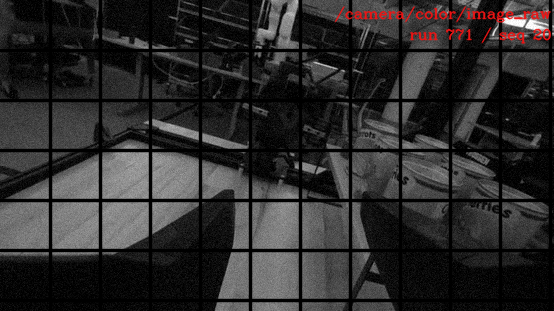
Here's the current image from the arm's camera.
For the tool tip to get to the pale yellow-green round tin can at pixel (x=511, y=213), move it 9.3 in to the right, 4.1 in down and 6.4 in forward.
